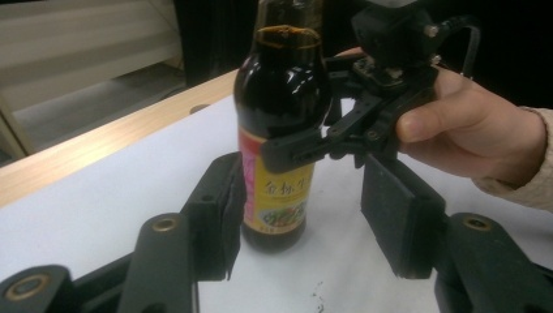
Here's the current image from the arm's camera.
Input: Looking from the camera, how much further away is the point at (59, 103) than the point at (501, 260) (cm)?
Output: 160.5 cm
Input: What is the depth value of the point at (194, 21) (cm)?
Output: 139.7 cm
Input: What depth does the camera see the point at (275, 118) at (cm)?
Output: 17.1 cm
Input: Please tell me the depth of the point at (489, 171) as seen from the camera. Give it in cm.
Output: 22.5 cm
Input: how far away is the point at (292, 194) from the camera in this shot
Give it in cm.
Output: 21.5 cm
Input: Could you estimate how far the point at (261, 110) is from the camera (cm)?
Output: 17.2 cm
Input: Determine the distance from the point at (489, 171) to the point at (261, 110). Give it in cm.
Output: 19.2 cm
